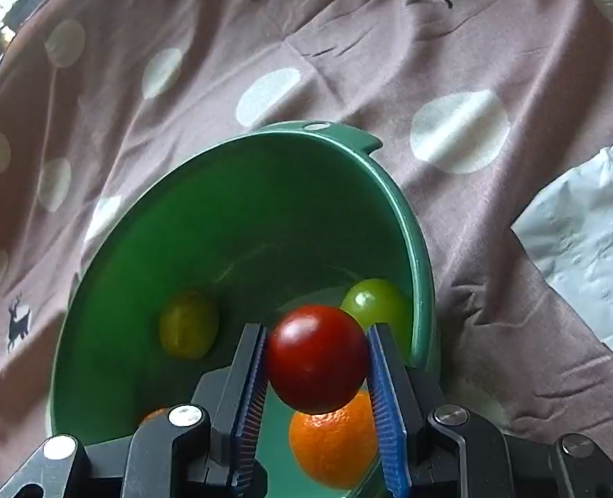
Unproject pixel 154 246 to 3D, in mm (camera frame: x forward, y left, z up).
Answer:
(244, 90, 1)

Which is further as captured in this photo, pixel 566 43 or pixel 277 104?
pixel 277 104

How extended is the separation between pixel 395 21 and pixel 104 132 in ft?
1.134

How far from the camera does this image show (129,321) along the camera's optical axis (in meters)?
0.243

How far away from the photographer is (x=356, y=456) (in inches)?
5.63

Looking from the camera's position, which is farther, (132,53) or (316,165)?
(132,53)

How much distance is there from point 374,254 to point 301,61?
222mm

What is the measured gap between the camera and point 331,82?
0.316 meters

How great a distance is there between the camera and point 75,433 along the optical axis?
7.29 inches

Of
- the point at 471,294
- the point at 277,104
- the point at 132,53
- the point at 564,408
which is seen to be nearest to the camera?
the point at 564,408

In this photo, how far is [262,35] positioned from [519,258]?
0.346 metres

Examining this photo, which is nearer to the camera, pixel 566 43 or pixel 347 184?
pixel 347 184

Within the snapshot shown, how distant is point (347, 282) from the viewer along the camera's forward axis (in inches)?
8.75

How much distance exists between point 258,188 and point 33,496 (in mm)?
186

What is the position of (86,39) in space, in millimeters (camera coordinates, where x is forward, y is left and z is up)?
(459, 292, 270)

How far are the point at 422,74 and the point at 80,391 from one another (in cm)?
29.8

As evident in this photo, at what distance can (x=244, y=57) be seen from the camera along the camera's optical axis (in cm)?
40.5

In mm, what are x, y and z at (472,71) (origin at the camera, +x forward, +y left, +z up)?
(260, -114, 121)

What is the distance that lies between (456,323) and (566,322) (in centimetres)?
5.1

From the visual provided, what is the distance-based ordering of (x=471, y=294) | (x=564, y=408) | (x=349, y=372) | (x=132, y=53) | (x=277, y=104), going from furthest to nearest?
(x=132, y=53), (x=277, y=104), (x=471, y=294), (x=564, y=408), (x=349, y=372)

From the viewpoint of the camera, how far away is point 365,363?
110 millimetres

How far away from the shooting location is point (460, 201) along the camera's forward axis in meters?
0.216

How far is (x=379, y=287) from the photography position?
182mm
